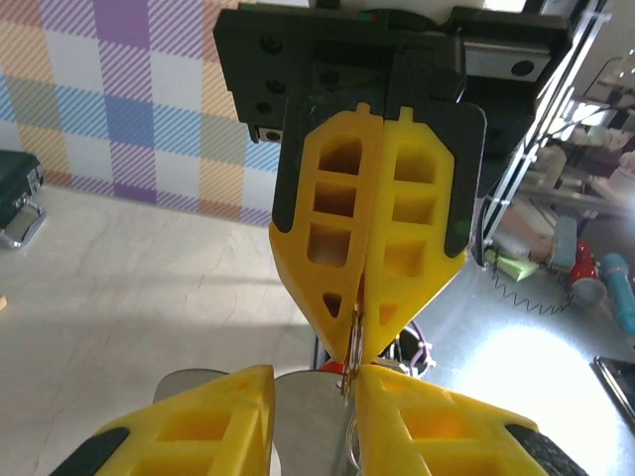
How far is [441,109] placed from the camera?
102mm

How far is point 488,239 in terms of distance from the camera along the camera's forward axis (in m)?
0.752

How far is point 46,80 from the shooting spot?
2.252ft

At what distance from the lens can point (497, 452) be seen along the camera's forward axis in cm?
5.7

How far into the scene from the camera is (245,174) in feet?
2.480

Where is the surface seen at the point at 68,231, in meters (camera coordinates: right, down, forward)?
(-0.385, -0.012, 0.612)

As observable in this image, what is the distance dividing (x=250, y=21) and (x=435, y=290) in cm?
9.0

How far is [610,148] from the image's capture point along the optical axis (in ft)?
3.434

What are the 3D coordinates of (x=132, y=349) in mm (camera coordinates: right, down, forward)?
(-212, 131, 458)

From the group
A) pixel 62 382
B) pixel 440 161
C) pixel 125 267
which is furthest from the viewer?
pixel 125 267

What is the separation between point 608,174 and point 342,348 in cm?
140.2

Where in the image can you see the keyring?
[352, 333]

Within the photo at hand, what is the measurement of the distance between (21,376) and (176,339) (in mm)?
159

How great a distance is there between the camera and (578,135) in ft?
3.376

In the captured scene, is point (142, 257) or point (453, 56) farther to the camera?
point (142, 257)

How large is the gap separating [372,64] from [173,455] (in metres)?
0.106

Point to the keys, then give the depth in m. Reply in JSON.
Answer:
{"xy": [351, 357], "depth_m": 0.098}

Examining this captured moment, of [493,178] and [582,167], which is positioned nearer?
[493,178]

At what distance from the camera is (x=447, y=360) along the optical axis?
20.88 inches
